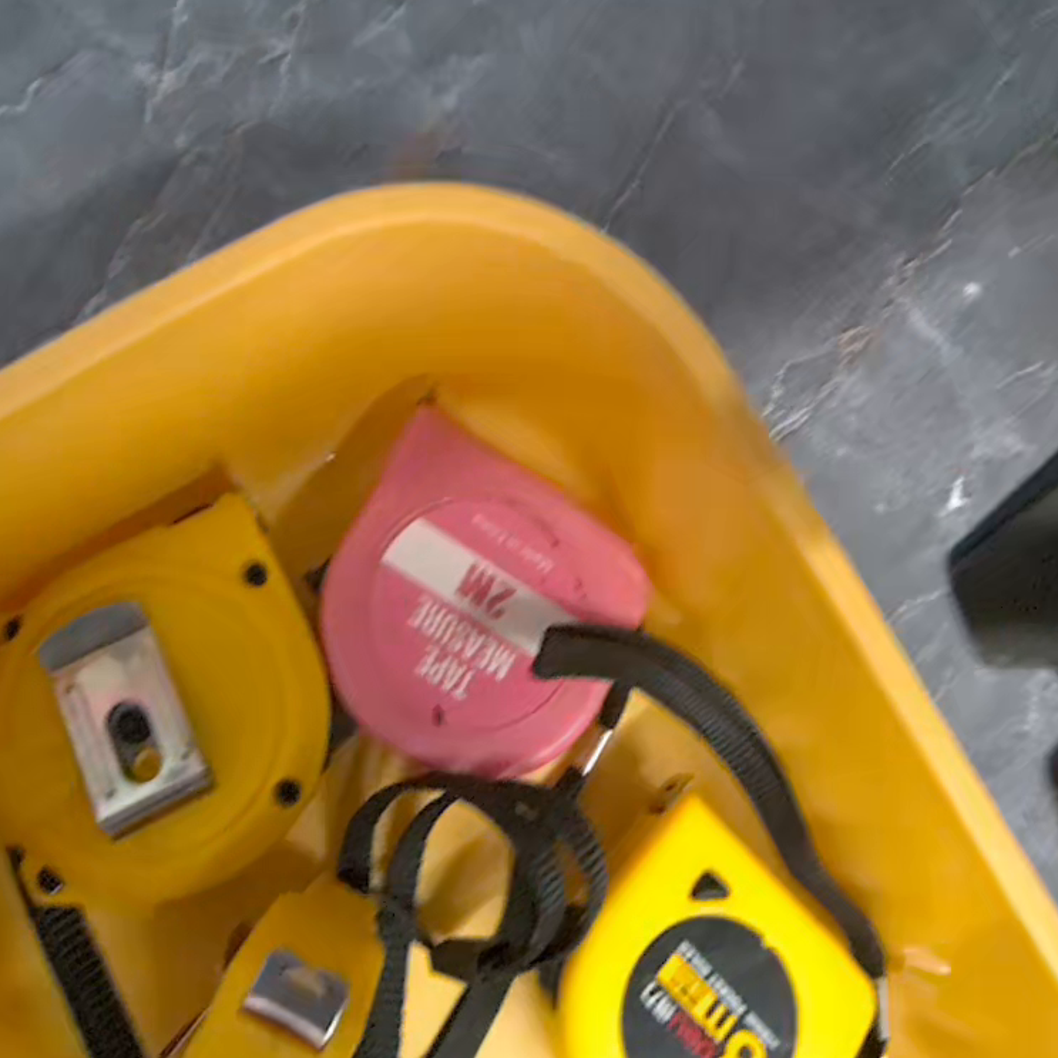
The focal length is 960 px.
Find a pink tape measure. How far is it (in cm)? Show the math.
Position in the image: (466, 566)
Opposite edges: (399, 751), (549, 483)
Span in pixels = sqrt((549 - 399)**2 + (751 - 483)**2) = 307 px
True span ~ 5.6 cm
Depth = focal length * true span / span in pixels = 960 * 5.6 / 307 = 17.5 cm
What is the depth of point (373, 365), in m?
0.180
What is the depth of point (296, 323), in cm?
15.5
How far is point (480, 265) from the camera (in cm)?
15.5
